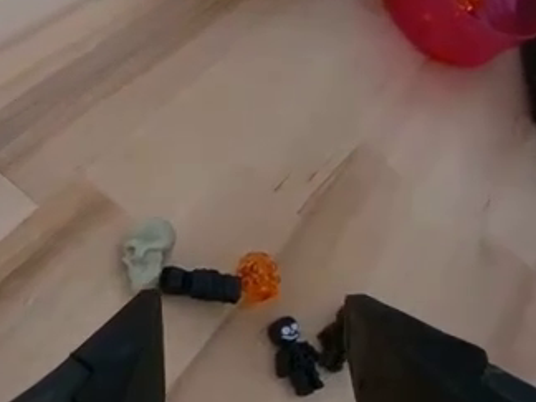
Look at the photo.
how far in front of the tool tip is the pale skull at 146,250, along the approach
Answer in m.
around 0.111 m
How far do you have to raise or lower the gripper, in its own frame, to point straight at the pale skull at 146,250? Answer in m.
0.030 m down
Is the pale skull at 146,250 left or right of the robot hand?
left
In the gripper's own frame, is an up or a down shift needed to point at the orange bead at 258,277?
down
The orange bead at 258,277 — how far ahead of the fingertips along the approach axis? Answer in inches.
around 5.0 in
